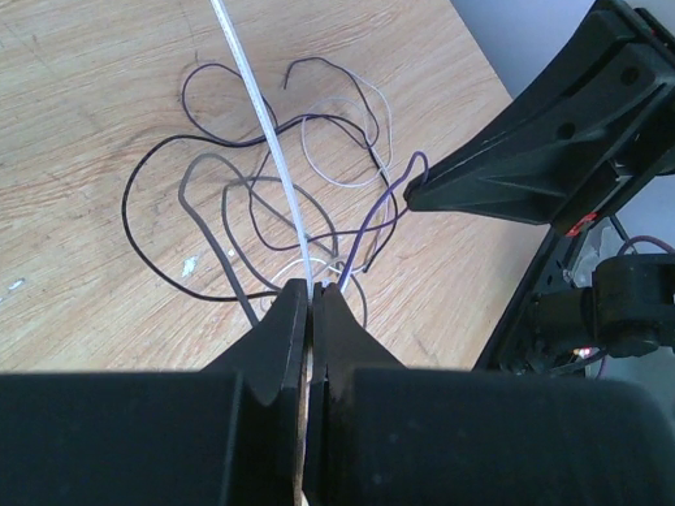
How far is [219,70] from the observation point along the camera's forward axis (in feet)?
1.335

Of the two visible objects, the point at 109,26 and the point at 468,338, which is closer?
the point at 109,26

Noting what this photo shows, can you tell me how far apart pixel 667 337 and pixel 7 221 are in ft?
1.732

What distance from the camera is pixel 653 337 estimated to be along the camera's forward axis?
0.466 metres

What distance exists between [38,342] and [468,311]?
1.280ft

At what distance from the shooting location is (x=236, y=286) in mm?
368

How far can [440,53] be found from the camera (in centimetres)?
61.7

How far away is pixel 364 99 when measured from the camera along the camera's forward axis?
0.510 meters

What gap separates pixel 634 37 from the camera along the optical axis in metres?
0.222

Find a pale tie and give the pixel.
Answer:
[241, 64]

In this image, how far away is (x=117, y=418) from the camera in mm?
32

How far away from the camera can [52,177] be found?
30.7 cm

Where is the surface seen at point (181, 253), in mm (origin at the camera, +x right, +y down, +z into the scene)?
(-109, 0, 349)

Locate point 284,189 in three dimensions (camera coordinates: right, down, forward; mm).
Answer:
(-44, -53, 417)

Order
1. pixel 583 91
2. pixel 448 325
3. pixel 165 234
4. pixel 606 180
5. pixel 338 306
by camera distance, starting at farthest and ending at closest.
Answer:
pixel 448 325
pixel 165 234
pixel 606 180
pixel 583 91
pixel 338 306

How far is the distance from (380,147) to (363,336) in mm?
425

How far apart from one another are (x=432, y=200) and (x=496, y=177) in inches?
1.33

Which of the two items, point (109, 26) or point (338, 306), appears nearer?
point (338, 306)
